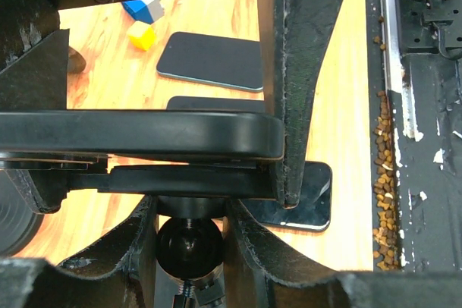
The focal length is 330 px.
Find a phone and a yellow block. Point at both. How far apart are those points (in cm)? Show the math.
Phone: at (211, 60), depth ≈ 41.5 cm
Yellow block: at (139, 31), depth ≈ 44.2 cm
Difference in the image plane ≈ 10.6 cm
Depth difference = 44.2 − 41.5 = 2.7 cm
Distance = √(difference in the image plane² + depth difference²) = √(10.6² + 2.7²) = 10.9 cm
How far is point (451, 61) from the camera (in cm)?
34.8
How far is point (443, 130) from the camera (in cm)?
32.1
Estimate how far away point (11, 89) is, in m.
0.098
